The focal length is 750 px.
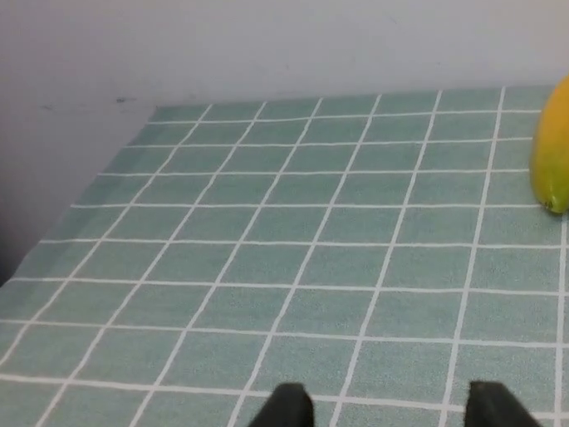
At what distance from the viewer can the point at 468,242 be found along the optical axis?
398mm

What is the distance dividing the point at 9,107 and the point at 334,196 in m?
0.344

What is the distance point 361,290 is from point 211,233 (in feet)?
0.378

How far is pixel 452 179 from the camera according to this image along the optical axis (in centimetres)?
45.4

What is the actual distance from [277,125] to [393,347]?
0.840ft

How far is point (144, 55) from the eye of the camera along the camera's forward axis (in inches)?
23.97

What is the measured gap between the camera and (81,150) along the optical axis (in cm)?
68.5

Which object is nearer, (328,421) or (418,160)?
(328,421)

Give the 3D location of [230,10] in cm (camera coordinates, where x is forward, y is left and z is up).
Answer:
(56.5, 3.8, 14.8)

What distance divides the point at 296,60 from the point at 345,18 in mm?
52

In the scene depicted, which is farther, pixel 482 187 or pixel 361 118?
pixel 361 118

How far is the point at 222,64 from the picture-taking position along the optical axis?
595 millimetres

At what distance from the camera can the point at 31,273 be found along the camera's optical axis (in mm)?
465

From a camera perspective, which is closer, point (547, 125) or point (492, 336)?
point (492, 336)

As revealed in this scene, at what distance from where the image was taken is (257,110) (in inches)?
23.07

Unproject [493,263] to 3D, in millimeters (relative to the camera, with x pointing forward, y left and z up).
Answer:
(379, -108, -26)

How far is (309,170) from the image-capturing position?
49.7cm

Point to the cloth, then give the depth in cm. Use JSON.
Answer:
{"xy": [336, 274], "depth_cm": 40.1}
